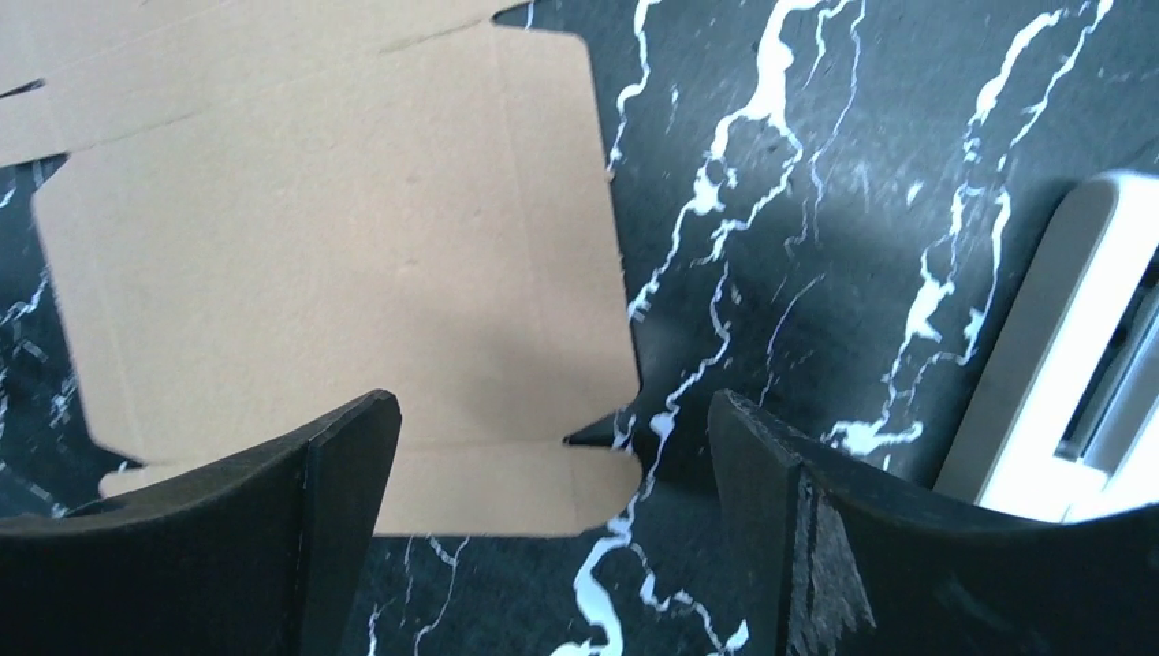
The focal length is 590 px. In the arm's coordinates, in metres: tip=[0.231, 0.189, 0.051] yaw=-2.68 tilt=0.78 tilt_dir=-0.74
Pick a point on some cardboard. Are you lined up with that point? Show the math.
Cardboard: at (324, 208)
Going straight down, the gripper lands at: (594, 372)
Offset right in the image ≈ -0.096 m
Offset up in the image ≈ 0.051 m
Image right, in the arm's axes = (cos(yaw), sin(yaw)) = (cos(-2.68), sin(-2.68)) = (-0.895, -0.445)
Image up, in the arm's axes = (-sin(yaw), cos(yaw)) = (0.445, -0.895)
Move = offset right * image right + offset up * image up = -0.096 * (-0.895, -0.445) + 0.051 * (0.445, -0.895) = (0.109, -0.003) m
Goal = tip + move = (0.231, 0.189) + (0.109, -0.003) = (0.340, 0.186) m
Distance to move = sqrt(0.109^2 + (-0.003)^2) = 0.109 m
Lined up (within 0.02 m)? 0.109 >= 0.02, so no
